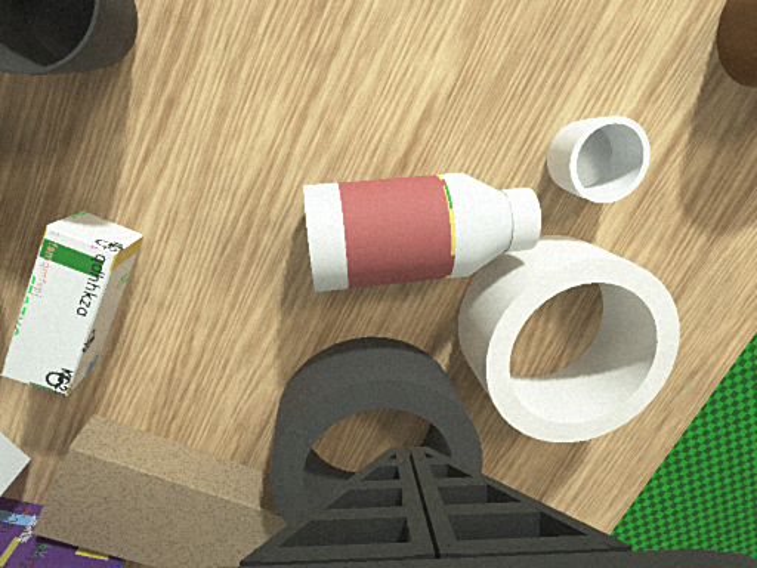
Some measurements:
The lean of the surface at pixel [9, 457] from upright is 0°.
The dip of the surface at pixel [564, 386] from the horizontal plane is 90°.
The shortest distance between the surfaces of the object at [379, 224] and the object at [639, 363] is 0.5 centimeters.
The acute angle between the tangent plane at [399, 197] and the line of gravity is 41°.
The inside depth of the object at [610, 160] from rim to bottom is 2.4 centimeters.
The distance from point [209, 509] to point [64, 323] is 12.3 centimeters.
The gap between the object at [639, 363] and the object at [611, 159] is 2.3 centimeters.
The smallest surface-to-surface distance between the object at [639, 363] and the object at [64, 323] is 16.9 centimeters.
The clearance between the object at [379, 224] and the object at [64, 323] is 8.1 centimeters.
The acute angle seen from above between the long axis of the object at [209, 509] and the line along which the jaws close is 30°.
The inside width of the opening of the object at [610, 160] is 3.4 centimeters.
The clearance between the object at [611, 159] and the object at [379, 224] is 2.0 centimeters.
